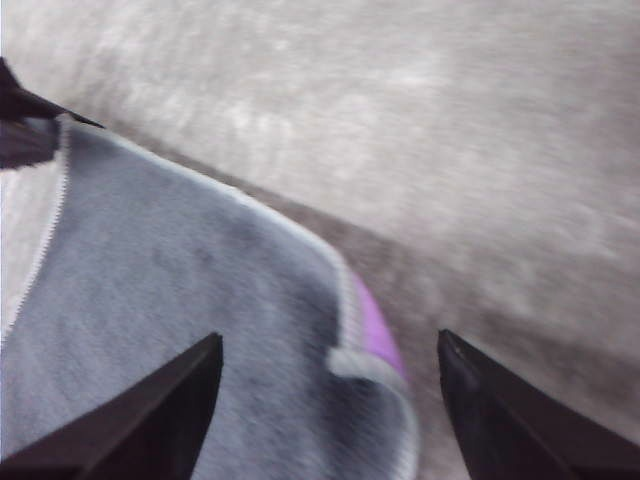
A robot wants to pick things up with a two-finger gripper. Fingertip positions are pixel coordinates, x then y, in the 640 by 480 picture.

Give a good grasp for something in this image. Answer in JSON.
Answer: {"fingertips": [[332, 312], [399, 256]]}

